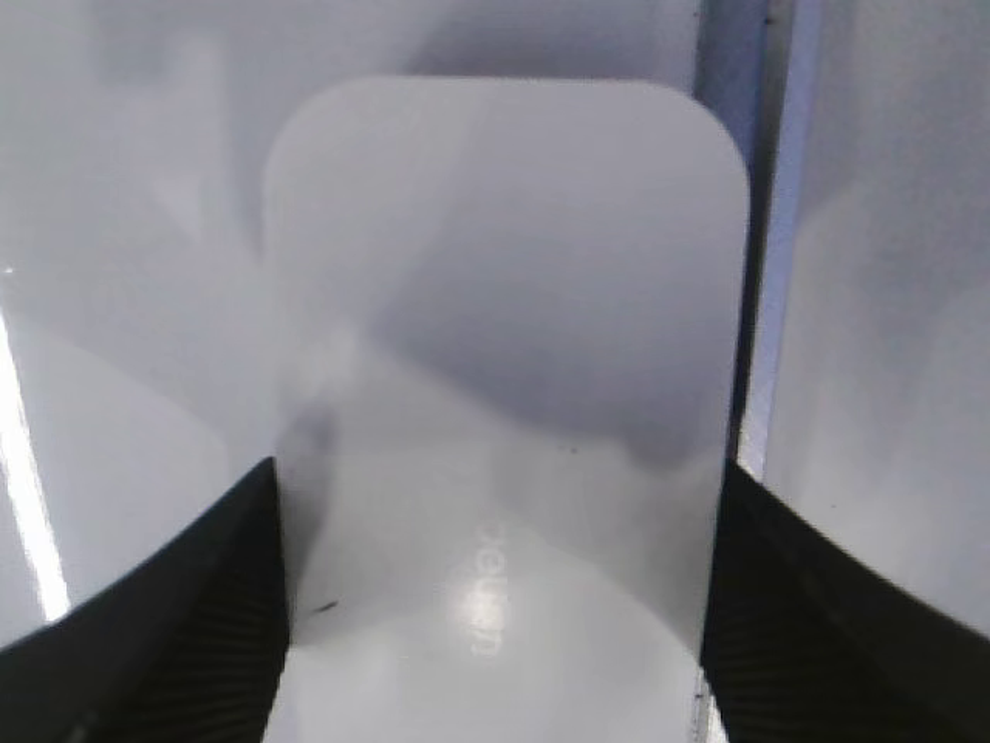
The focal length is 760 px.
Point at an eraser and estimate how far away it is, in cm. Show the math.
Location: (503, 356)
Edge pixels: (282, 410), (727, 410)
Size in pixels = 727 − 282 = 445 px
True size ≈ 5.8 cm
Depth = focal length × true size ÷ size in pixels = 760 × 5.8 ÷ 445 = 9.9 cm
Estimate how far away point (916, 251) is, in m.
0.134
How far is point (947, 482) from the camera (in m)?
0.150
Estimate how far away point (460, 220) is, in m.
0.093
